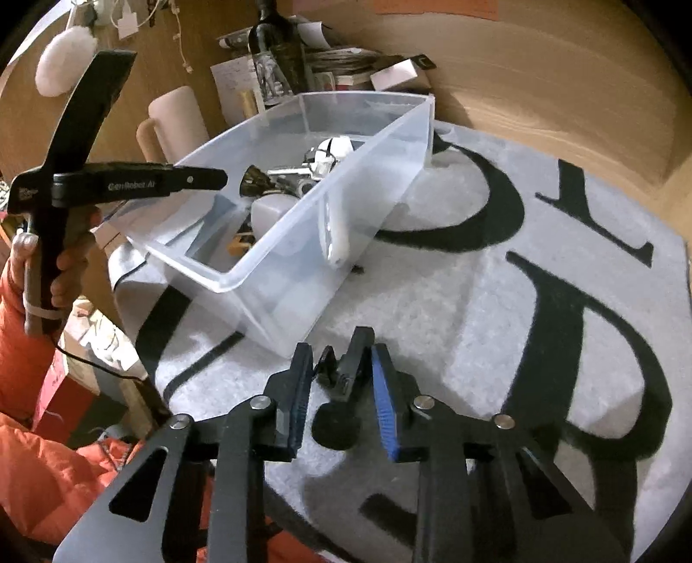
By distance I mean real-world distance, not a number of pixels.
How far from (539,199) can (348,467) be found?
0.277 metres

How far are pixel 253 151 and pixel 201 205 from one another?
3.00 inches

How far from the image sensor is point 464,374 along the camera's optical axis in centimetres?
11.9

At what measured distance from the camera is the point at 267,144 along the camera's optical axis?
9.90 inches

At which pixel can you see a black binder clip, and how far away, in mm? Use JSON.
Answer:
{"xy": [346, 372], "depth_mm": 117}

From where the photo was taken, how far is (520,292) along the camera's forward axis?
0.143 meters

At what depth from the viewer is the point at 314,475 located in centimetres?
9.7

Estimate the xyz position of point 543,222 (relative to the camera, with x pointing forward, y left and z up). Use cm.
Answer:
(18.1, -18.1, 5.7)

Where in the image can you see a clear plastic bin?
(277, 243)

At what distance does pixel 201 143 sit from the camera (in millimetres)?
356

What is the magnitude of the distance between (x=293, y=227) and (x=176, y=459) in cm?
8.8

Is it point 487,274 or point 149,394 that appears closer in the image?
point 487,274

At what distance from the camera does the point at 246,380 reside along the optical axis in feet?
0.428

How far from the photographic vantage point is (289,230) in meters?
0.096

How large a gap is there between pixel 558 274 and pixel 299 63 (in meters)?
0.402

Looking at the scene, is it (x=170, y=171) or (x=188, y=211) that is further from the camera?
(x=188, y=211)

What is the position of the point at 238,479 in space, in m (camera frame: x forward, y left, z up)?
(0.046, 0.023, -0.044)

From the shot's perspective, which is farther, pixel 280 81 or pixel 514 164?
pixel 280 81

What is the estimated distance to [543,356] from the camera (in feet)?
0.374

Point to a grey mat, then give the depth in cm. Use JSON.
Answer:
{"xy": [433, 312], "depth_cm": 14.5}
